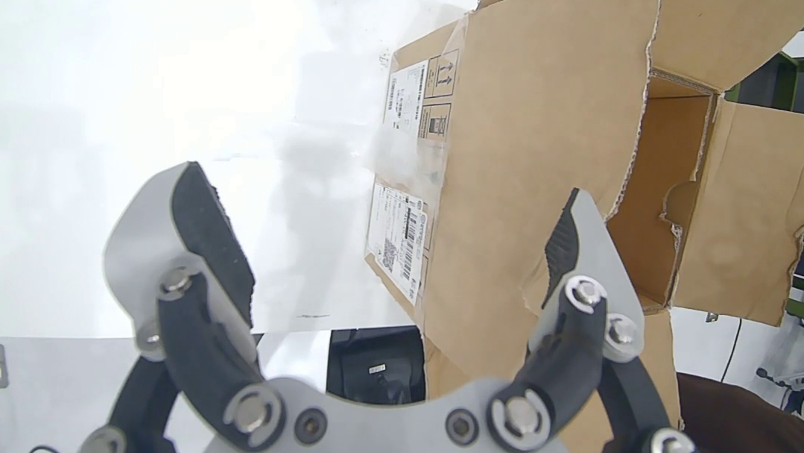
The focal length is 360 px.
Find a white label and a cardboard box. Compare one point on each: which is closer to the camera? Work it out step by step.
White label: pixel (407, 85), depth ≈ 33.3 cm
Cardboard box: pixel (497, 88), depth ≈ 21.3 cm
Depths: 21.3 < 33.3
Answer: cardboard box
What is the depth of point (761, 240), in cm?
33.1
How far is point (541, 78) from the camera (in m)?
0.18
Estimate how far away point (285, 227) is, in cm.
38.1
